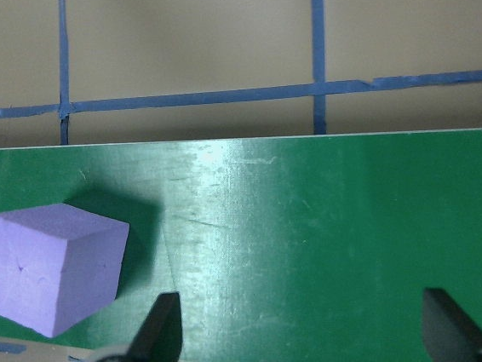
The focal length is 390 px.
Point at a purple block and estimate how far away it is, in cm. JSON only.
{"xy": [58, 251], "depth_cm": 23.7}
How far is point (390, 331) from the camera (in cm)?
23.4
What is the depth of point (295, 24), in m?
0.318
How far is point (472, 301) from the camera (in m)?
0.224
